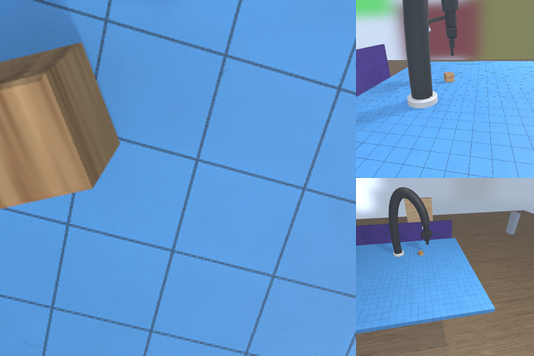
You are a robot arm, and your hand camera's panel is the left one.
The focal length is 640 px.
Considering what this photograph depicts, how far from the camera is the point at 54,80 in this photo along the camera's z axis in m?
0.172

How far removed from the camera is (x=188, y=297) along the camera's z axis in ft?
0.764

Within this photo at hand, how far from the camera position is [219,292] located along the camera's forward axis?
0.230 m

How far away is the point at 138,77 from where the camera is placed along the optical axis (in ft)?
0.652

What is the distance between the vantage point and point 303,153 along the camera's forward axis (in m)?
0.201
